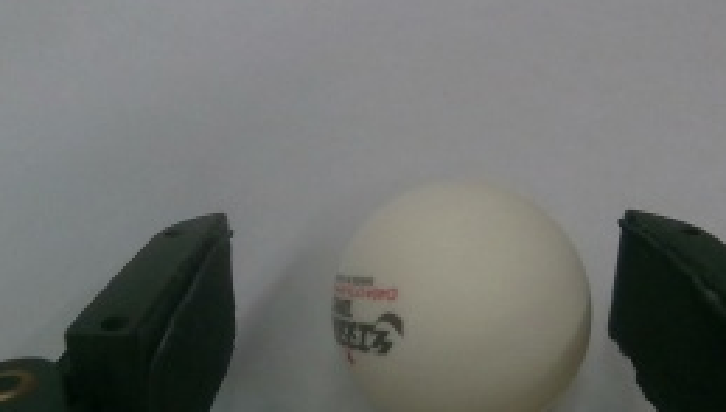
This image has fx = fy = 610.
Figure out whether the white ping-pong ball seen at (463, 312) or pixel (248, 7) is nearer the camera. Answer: The white ping-pong ball seen at (463, 312).
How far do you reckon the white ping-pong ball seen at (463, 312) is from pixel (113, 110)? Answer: Approximately 10.0 cm.
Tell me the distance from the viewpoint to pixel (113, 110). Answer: Approximately 14.1 cm.
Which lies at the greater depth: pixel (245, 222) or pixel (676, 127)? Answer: Pixel (676, 127).
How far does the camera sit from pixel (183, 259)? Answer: Approximately 7.8 cm.
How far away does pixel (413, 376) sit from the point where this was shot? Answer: Approximately 8.1 cm.
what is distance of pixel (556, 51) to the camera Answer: Approximately 16.1 cm.
